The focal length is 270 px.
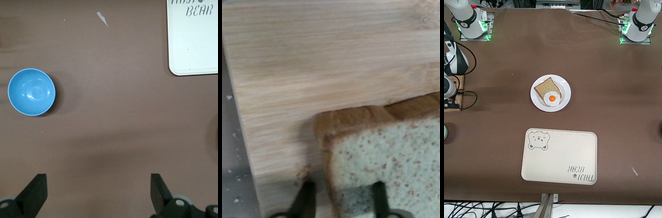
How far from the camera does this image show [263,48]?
0.397 feet

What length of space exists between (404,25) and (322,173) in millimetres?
96

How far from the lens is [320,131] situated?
0.437 ft

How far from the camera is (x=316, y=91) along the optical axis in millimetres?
137

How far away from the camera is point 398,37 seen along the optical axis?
13.5cm

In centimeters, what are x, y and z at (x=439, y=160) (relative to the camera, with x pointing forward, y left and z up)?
(15.8, -6.7, -3.2)

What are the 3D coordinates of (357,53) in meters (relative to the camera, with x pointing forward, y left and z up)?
(0.133, -0.014, 0.029)

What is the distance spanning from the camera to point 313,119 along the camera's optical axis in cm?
14.3

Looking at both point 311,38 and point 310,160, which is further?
point 310,160

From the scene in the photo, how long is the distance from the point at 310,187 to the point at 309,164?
0.013 metres

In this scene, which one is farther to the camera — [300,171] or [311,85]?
[300,171]

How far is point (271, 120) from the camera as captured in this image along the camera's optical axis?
0.449ft

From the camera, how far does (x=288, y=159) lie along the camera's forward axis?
5.90 inches

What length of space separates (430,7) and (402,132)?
0.068 meters

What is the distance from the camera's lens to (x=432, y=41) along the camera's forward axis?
0.141m

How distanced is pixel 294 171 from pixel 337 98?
49 millimetres

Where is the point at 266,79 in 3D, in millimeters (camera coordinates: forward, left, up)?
(127, 30, 14)

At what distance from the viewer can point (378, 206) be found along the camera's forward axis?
0.131 metres
